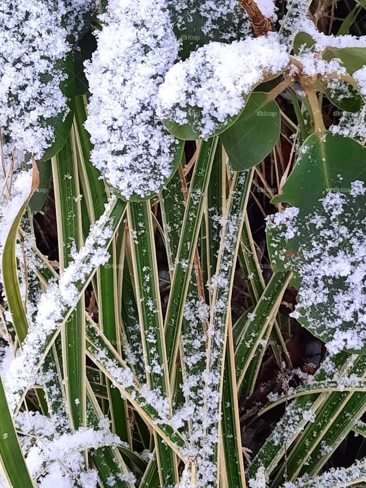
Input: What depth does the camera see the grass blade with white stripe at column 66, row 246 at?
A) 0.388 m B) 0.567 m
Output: A
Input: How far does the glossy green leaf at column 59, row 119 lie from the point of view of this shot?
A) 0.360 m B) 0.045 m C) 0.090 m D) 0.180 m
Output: A
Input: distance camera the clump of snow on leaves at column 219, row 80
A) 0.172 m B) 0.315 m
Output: B
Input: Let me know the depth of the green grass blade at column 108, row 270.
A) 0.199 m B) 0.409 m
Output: B
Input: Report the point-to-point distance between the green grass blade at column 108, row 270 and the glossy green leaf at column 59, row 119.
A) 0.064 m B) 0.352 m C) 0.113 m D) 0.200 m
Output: C
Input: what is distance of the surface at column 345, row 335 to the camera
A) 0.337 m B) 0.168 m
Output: A
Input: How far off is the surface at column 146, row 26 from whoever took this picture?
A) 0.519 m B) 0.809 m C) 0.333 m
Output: C
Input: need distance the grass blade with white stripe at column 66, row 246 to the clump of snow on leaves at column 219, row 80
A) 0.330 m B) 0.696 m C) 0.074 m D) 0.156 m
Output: D
